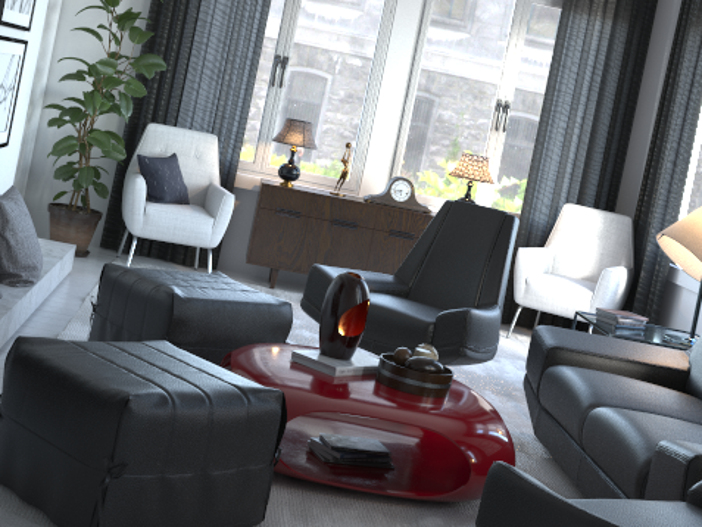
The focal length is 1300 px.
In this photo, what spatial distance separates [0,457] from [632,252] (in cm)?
515

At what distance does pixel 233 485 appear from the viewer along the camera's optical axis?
3.44 m

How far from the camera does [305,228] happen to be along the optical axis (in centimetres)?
765

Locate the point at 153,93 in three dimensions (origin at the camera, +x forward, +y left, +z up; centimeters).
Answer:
(780, 119, 102)

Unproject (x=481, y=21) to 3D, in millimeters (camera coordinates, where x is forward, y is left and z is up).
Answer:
(8084, -822, 1515)

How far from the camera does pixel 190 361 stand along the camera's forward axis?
366cm

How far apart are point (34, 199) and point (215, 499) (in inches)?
195

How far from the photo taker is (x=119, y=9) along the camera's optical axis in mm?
7865

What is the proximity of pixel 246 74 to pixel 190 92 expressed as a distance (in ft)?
1.17

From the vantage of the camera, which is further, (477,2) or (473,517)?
(477,2)

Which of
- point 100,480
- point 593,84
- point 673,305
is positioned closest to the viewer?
point 100,480

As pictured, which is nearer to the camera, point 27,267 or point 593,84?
point 27,267

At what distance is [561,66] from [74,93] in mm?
3012

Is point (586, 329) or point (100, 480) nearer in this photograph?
point (100, 480)

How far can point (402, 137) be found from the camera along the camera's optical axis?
8.11 meters

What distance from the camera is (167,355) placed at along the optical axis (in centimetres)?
368

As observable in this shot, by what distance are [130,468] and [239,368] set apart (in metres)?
1.00

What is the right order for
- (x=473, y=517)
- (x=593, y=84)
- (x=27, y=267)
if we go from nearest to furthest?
1. (x=473, y=517)
2. (x=27, y=267)
3. (x=593, y=84)

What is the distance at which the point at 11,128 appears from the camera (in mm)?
6262

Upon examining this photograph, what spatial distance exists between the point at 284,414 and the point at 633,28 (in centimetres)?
520

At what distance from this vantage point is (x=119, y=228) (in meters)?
7.96

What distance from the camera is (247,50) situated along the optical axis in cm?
786

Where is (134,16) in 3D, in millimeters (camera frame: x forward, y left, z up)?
(7335, 1237, 1405)
